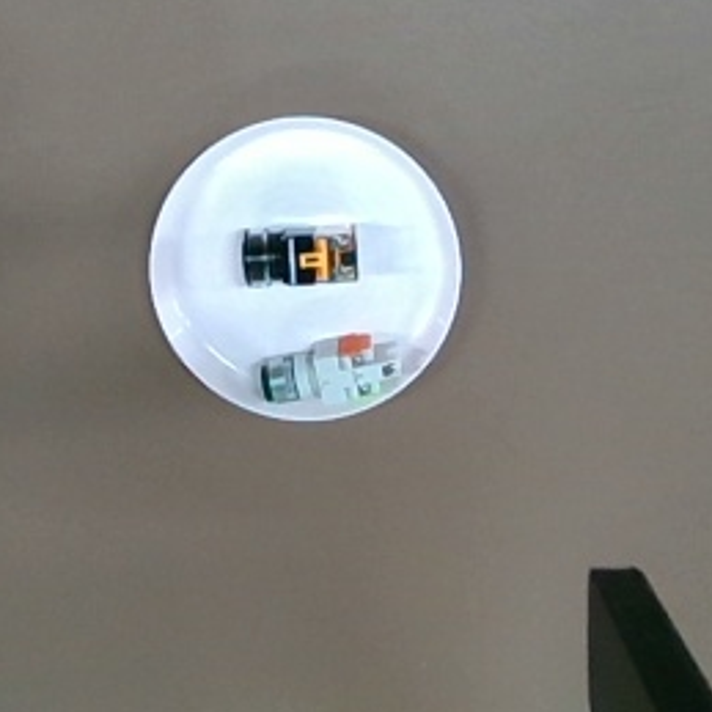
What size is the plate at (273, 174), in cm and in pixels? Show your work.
Physical size ≈ 18.5 cm
Edge pixels: (149, 269), (460, 269)
Apparent size = 460 - 149 = 311 px
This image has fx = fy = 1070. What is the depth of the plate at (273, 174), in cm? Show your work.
Distance from the camera = focal length × physical size / apparent size = 1070 × 18.5 / 311 = 63.6 cm
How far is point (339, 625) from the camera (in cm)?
68.6
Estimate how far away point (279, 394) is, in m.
0.632
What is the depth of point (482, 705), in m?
0.692
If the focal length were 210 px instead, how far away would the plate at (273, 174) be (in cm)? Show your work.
Distance from the camera = focal length × physical size / apparent size = 210 × 18.5 / 311 = 12.5 cm
